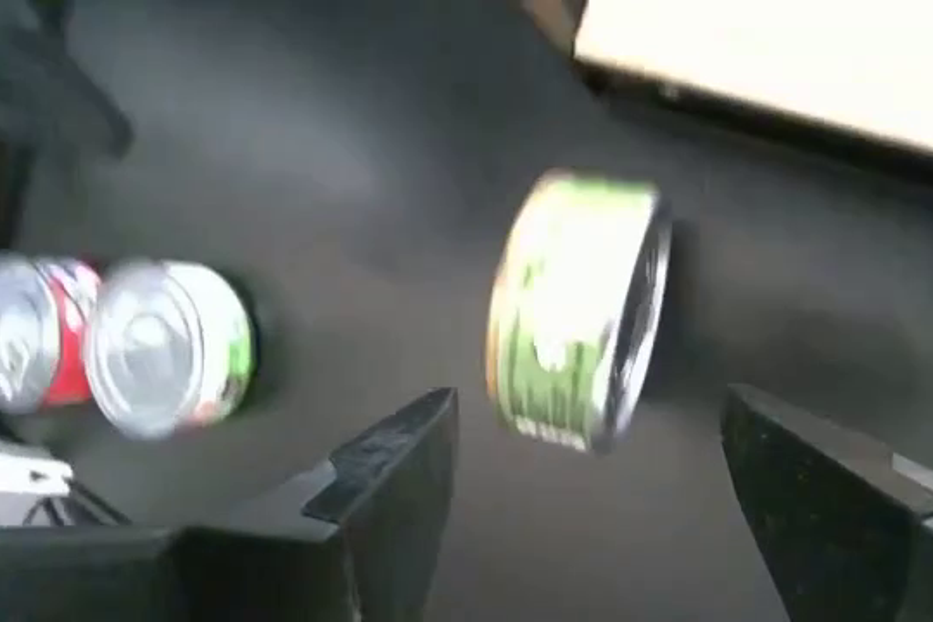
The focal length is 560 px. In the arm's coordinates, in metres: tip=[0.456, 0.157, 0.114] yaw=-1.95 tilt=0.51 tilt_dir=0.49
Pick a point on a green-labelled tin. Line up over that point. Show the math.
Green-labelled tin: at (574, 317)
Going straight down, the gripper lands at: (687, 352)
Offset right in the picture ≈ -0.019 m
Offset up in the picture ≈ 0.016 m
Picture right, in the arm's axes = (cos(yaw), sin(yaw)) = (cos(-1.95), sin(-1.95)) = (-0.370, -0.929)
Picture up, in the arm's axes = (-sin(yaw), cos(yaw)) = (0.929, -0.370)
Move = offset right × picture right + offset up × picture up = -0.019 × (-0.370, -0.929) + 0.016 × (0.929, -0.370) = (0.022, 0.012) m
Target = tip + move = (0.456, 0.157) + (0.022, 0.012) = (0.478, 0.169) m
Length of the move = √(0.022² + 0.012²) = 0.025 m
Already lined up (within 0.02 m)? 0.025 ≥ 0.02, so no
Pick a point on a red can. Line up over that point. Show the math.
Red can: at (37, 291)
Going straight down, the gripper lands at: (687, 352)
Offset right in the picture ≈ -0.337 m
Offset up in the picture ≈ 0.023 m
Picture right, in the arm's axes = (cos(yaw), sin(yaw)) = (cos(-1.95), sin(-1.95)) = (-0.370, -0.929)
Picture up, in the arm's axes = (-sin(yaw), cos(yaw)) = (0.929, -0.370)
Move = offset right × picture right + offset up × picture up = -0.337 × (-0.370, -0.929) + 0.023 × (0.929, -0.370) = (0.146, 0.305) m
Target = tip + move = (0.456, 0.157) + (0.146, 0.305) = (0.602, 0.462) m
Length of the move = √(0.146² + 0.305²) = 0.338 m
Already lined up (within 0.02 m)? 0.338 ≥ 0.02, so no
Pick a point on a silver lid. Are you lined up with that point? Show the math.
Silver lid: at (21, 330)
Going straight down, the gripper lands at: (687, 352)
Offset right in the picture ≈ -0.348 m
Offset up in the picture ≈ 0.001 m
Picture right, in the arm's axes = (cos(yaw), sin(yaw)) = (cos(-1.95), sin(-1.95)) = (-0.370, -0.929)
Picture up, in the arm's axes = (-sin(yaw), cos(yaw)) = (0.929, -0.370)
Move = offset right × picture right + offset up × picture up = -0.348 × (-0.370, -0.929) + 0.001 × (0.929, -0.370) = (0.130, 0.323) m
Target = tip + move = (0.456, 0.157) + (0.130, 0.323) = (0.586, 0.480) m
Length of the move = √(0.130² + 0.323²) = 0.348 m
Lined up (within 0.02 m)? 0.348 ≥ 0.02, so no
